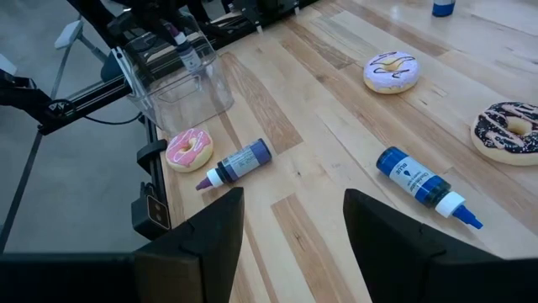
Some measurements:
Given the bottle @ (424,185), is the donut @ (505,125) down or up from it in the picture?
up
From the camera's view, to reach the donut @ (505,125), which way must the bottle @ (424,185) travel horizontally?
right
